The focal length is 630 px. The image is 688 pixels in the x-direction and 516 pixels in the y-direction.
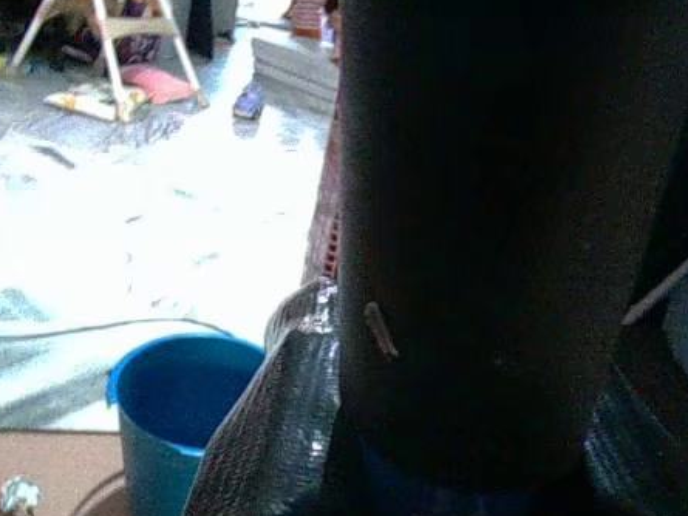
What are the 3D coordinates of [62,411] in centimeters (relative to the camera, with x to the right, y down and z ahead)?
(-51.3, 28.3, 115.9)

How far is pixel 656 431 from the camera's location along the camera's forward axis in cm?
6.1

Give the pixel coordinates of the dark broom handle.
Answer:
(495, 196)

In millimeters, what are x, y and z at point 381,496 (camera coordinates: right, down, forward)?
(4, 23, 60)

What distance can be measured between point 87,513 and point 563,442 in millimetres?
1100

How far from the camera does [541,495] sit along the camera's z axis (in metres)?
0.060

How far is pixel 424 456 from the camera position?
0.055 m

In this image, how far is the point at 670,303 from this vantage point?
97.8cm

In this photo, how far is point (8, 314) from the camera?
136.9 centimetres

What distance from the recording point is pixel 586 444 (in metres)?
0.060

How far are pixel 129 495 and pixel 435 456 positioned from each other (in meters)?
1.056

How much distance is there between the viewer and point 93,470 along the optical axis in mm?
1066

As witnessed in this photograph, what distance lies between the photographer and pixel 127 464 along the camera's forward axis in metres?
0.928
